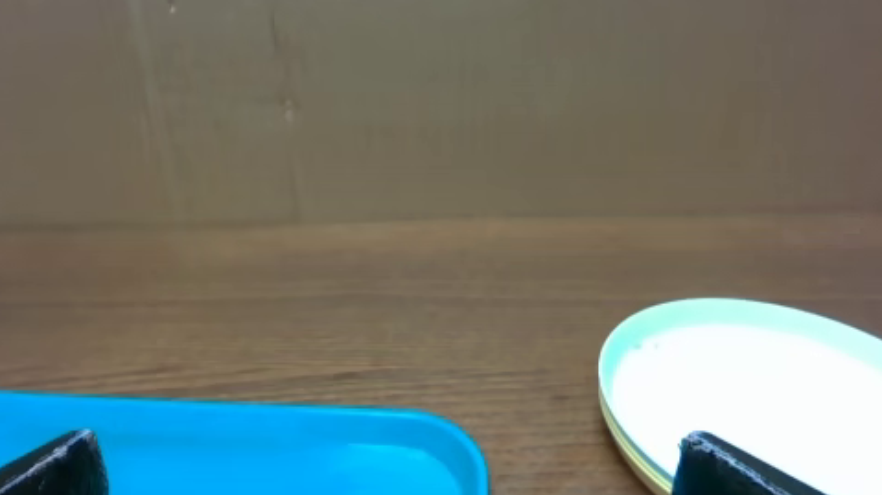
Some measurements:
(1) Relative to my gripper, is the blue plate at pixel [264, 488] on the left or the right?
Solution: left
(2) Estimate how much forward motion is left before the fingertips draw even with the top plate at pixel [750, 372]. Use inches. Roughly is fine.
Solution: 9in
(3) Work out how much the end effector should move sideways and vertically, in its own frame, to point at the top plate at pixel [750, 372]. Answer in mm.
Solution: right: 225mm, down: 155mm
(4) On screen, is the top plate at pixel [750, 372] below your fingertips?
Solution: no
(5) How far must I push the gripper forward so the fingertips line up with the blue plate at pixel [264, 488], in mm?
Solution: 165mm
